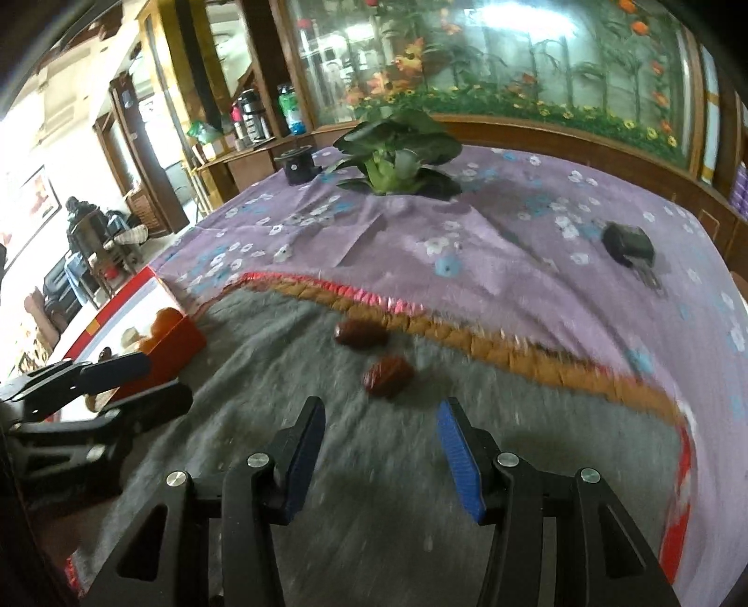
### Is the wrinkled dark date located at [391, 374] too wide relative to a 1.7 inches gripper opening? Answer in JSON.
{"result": false}

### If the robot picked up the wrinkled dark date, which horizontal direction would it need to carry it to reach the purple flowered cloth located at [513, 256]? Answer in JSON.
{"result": "right"}

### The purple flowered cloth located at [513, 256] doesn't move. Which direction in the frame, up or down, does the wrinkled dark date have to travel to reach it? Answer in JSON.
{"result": "up"}

